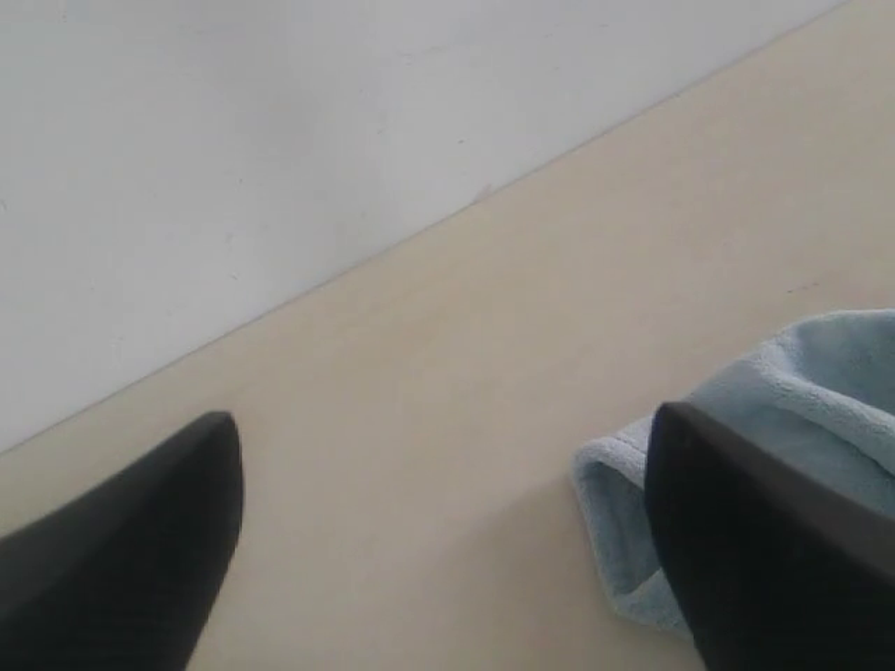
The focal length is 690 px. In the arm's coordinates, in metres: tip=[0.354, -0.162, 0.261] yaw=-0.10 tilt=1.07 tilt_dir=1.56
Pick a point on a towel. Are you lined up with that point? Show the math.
Towel: at (825, 379)
Where the gripper would land, going straight down: below the picture
Offset right in the picture: about 0.172 m
Offset up in the picture: about 0.164 m
Picture right, in the arm's axes = (cos(yaw), sin(yaw)) = (cos(-0.10), sin(-0.10)) = (0.995, -0.100)
Picture up, in the arm's axes = (-sin(yaw), cos(yaw)) = (0.100, 0.995)
Move = offset right * picture right + offset up * picture up = 0.172 * (0.995, -0.100) + 0.164 * (0.100, 0.995) = (0.188, 0.146) m
Target = tip + move = (0.354, -0.162) + (0.188, 0.146) = (0.542, -0.016) m
Length of the move = sqrt(0.188^2 + 0.146^2) = 0.238 m
Lined up (within 0.02 m)? 0.238 >= 0.02, so no
